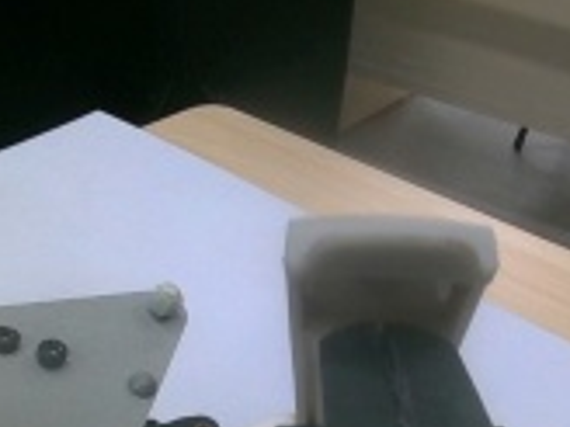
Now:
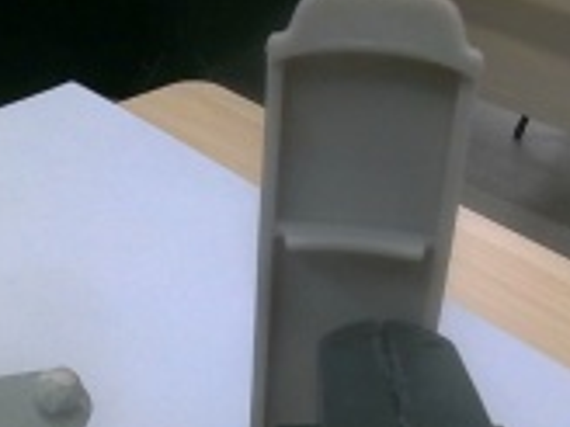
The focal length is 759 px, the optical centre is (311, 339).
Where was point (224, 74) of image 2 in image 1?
[235, 98]
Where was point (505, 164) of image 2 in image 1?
[507, 175]
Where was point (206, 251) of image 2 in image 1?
[232, 253]
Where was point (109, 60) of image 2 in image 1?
[128, 90]
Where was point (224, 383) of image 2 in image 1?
[256, 364]
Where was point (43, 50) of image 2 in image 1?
[68, 82]
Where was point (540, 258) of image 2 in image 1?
[537, 247]
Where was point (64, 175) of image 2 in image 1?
[98, 193]
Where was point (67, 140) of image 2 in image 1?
[98, 162]
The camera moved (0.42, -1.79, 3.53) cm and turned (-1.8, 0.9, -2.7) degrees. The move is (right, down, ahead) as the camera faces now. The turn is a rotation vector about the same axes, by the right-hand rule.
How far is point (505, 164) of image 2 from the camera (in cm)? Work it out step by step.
Match in image 1: (507, 175)
Lens distortion: small
With the camera's turn undone = (507, 175) rotated by (1.8, -0.9, 2.7) degrees = (504, 160)
Shift in y = 160 - 164 = -4 px, too small to triangulate
Estimated depth: about 181.8 cm
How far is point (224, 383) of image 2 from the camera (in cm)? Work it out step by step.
Match in image 1: (256, 364)
Lens distortion: small
With the camera's turn undone = (256, 364) rotated by (1.8, -0.9, 2.7) degrees = (243, 337)
Shift in y = 337 - 383 = -46 px
Pixels from centre = 337 - 339 = -2 px
Depth = (focal length * move down - pixels from centre * move ahead) / shift = (759 * (-1.79) - (-2) * 3.53) / (-46) = (-1358.61 - (-7.06)) / (-46) = -1351.55 / (-46) = 29.4 cm
